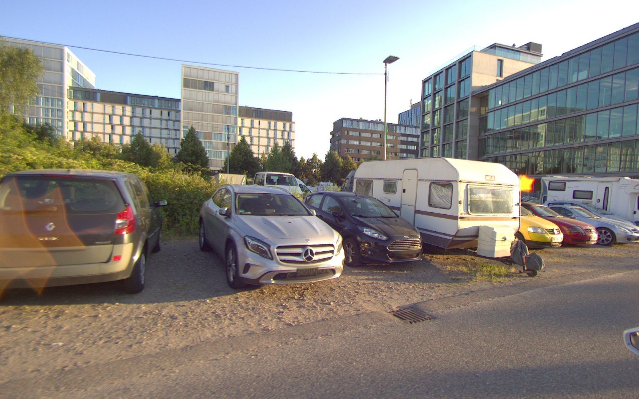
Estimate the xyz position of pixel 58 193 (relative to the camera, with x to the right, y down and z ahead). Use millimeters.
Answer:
(-3003, -99, 3734)

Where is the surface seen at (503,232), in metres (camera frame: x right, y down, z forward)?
(3.97, 0.64, 7.17)

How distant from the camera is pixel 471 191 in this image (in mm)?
7269

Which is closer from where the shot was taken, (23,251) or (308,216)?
(23,251)

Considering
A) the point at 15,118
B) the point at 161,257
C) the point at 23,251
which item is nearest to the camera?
the point at 23,251

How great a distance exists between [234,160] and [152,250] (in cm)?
6283

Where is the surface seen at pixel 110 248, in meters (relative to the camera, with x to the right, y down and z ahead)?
(-2.52, 0.54, 3.92)

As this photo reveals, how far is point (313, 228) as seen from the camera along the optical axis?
5.11 meters

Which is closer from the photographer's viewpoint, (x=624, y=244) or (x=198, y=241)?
(x=198, y=241)

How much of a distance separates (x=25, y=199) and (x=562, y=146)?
48.9m

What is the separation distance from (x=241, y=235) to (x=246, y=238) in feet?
0.32

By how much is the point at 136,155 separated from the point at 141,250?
214 ft

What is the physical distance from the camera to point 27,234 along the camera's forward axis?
3.63 metres

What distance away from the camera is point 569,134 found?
128ft

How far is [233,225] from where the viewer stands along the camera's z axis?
5047 millimetres

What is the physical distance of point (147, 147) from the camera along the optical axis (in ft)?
207

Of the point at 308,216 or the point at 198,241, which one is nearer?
the point at 308,216

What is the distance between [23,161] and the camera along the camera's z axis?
824 cm

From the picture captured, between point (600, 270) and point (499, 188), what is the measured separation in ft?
9.22

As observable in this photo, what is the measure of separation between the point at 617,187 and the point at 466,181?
13.7 meters

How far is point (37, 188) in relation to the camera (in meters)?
3.70

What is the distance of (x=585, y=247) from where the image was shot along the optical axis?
10.9 metres

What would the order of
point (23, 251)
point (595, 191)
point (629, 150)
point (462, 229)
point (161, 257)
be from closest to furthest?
point (23, 251) → point (161, 257) → point (462, 229) → point (595, 191) → point (629, 150)
